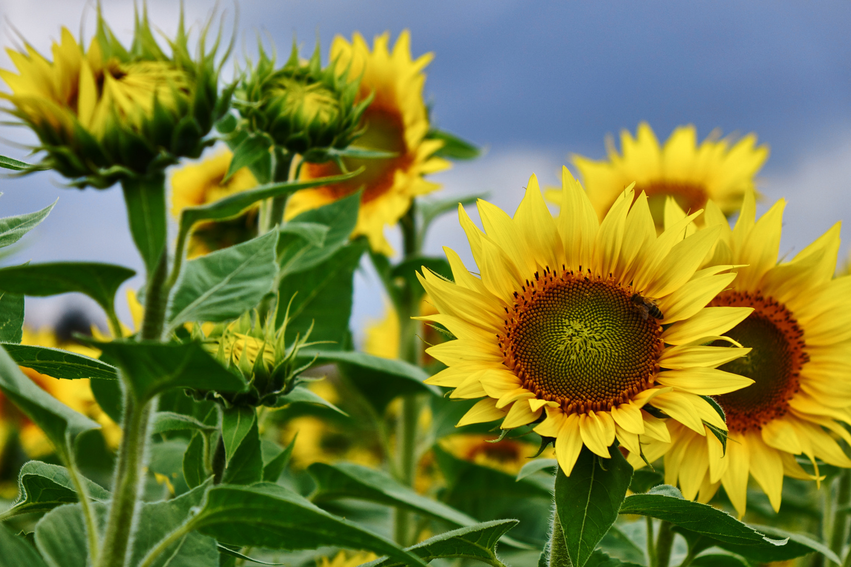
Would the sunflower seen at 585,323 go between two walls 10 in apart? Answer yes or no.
yes
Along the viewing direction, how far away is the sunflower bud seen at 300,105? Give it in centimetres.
It's 78 cm away.
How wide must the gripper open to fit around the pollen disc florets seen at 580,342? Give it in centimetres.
Probably around 9 cm.
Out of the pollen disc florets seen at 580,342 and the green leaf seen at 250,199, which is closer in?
The green leaf.
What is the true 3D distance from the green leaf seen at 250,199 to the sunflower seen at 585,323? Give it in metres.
Looks like 0.21 m.
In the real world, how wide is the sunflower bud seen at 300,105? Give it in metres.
The sunflower bud seen at 300,105: about 0.07 m.
